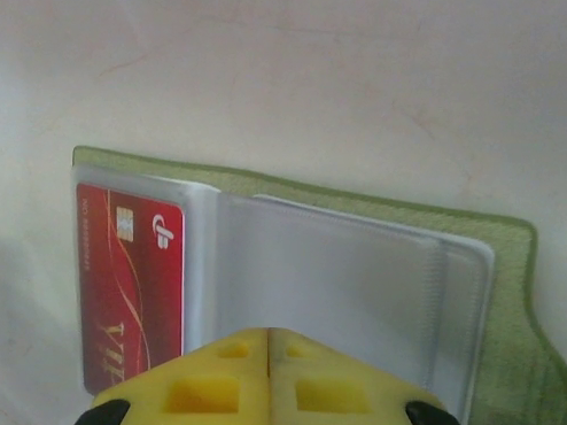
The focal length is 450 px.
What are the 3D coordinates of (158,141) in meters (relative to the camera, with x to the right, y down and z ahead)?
(-0.042, -0.024, 0.151)

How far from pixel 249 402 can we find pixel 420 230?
0.065 metres

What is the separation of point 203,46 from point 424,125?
0.070 metres

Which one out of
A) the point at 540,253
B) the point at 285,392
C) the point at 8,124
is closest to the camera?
the point at 285,392

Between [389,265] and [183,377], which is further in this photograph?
[389,265]

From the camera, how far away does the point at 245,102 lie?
0.131 meters

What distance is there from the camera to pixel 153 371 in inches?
2.88

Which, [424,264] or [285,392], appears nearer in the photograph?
[285,392]

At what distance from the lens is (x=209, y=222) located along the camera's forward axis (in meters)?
0.134

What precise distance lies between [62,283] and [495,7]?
0.619 feet

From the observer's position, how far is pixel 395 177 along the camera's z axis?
114 millimetres

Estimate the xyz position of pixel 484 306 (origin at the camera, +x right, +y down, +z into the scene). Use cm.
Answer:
(4.6, 2.1, 10.6)

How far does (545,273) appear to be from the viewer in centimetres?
10.2

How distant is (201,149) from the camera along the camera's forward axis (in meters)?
0.142

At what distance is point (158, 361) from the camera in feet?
0.505

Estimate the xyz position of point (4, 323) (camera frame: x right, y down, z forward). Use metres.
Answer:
(-0.146, 0.058, 0.229)

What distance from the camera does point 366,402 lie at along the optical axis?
69 mm

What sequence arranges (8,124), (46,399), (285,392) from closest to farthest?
1. (285,392)
2. (8,124)
3. (46,399)

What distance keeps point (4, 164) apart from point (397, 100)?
0.598ft

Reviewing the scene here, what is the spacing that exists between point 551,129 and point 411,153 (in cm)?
2.9

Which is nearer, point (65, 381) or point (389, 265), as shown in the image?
point (389, 265)

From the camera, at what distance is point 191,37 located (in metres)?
0.136

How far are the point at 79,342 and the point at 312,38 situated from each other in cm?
14.9
